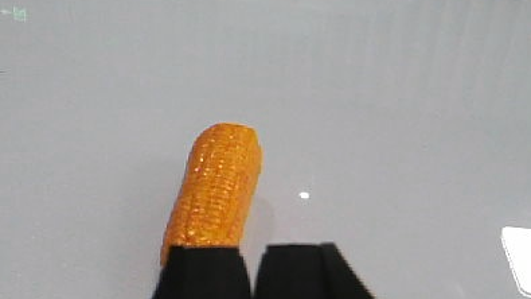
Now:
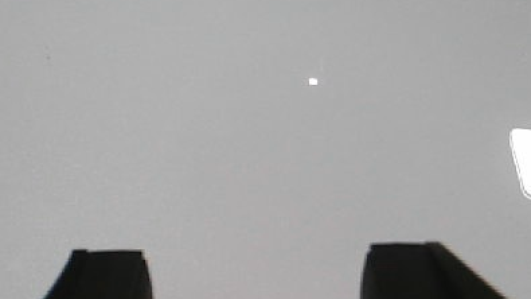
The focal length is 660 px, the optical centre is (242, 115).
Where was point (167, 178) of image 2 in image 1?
[176, 84]
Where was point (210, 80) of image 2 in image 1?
[210, 33]
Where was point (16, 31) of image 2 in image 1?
[43, 4]
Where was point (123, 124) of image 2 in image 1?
[136, 55]
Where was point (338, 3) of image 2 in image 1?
out of view
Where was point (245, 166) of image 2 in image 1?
[242, 79]
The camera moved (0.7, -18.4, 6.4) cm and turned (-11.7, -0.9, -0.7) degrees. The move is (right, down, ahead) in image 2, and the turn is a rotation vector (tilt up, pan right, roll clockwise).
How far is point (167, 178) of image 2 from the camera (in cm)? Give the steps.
Same point in image 1: (176, 84)
Lens distortion: small
Corrected for the turn = (176, 84) rotated by (11.7, 0.9, 0.7) degrees = (186, -55)
Parallax in y = -55 − 178 = -233 px
Pixels from centre = -55 − 115 = -170 px
Depth = (focal length × move down − pixels from centre × move ahead) ÷ parallax = (660 × (-18.4) − (-170) × 6.4) ÷ (-233) = (-12144 − (-1088)) ÷ (-233) = -11056 ÷ (-233) = 47.5 cm
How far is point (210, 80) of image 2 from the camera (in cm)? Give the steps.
Same point in image 1: (210, 33)
Lens distortion: small
Corrected for the turn = (210, 33) rotated by (11.7, 0.9, 0.7) degrees = (221, -110)
Parallax in y = -110 − 80 = -190 px
Pixels from centre = -110 − 115 = -225 px
Depth = (focal length × move down − pixels from centre × move ahead) ÷ parallax = (660 × (-18.4) − (-225) × 6.4) ÷ (-190) = (-12144 − (-1440)) ÷ (-190) = -10704 ÷ (-190) = 56.3 cm
